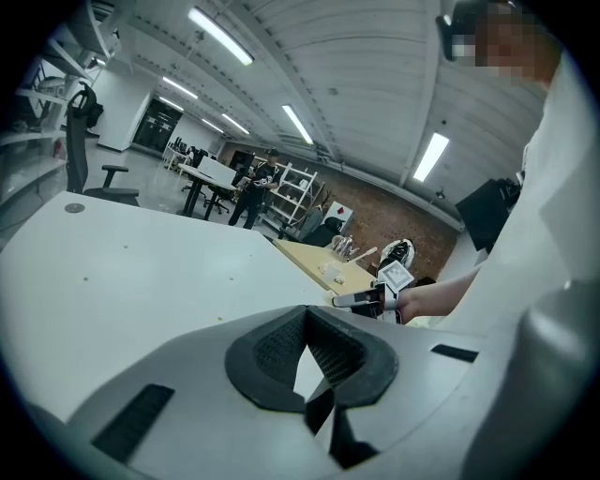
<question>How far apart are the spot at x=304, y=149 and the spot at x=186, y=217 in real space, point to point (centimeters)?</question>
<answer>441.7 cm</answer>
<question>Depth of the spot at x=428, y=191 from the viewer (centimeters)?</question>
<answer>261.7 cm</answer>
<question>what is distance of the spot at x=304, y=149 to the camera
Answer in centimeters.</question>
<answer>394.0 cm</answer>
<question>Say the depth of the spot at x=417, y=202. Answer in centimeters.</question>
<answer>274.2 cm</answer>
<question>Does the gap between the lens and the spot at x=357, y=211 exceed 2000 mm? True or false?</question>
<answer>True</answer>
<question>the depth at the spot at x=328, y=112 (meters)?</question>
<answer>2.185 m</answer>
